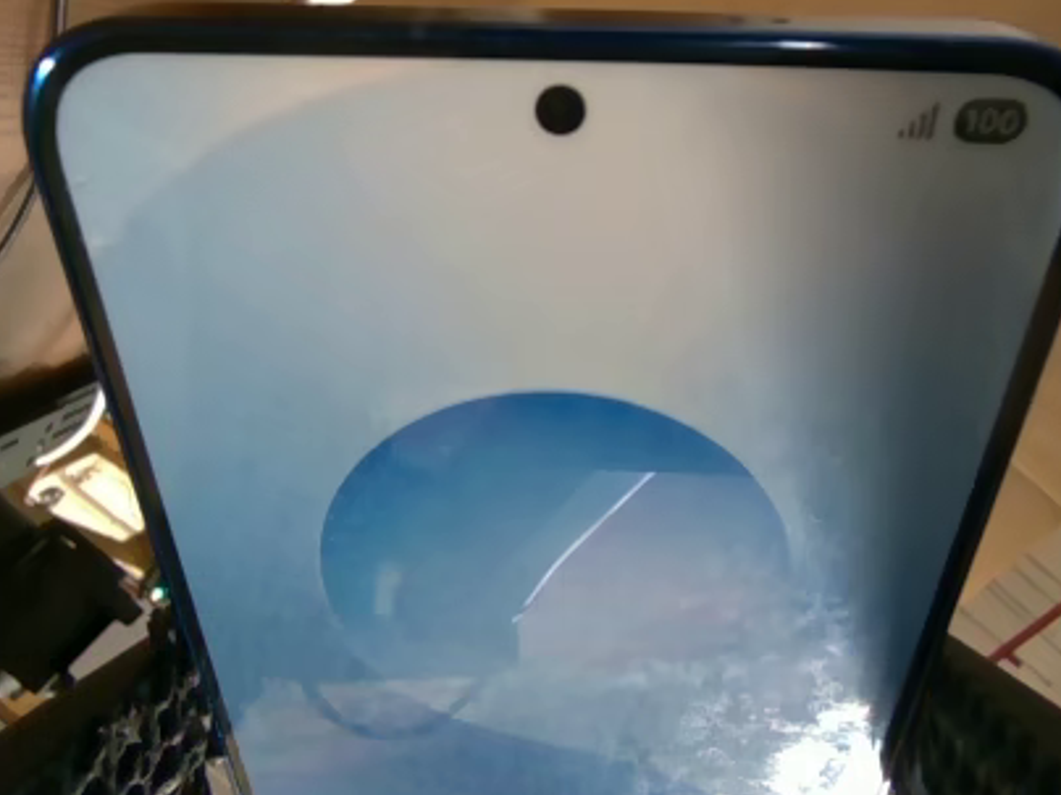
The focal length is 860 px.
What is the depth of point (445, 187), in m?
0.066
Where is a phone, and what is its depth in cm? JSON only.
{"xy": [573, 292], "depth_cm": 7.0}
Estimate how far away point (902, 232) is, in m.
0.066
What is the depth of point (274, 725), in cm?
9.6
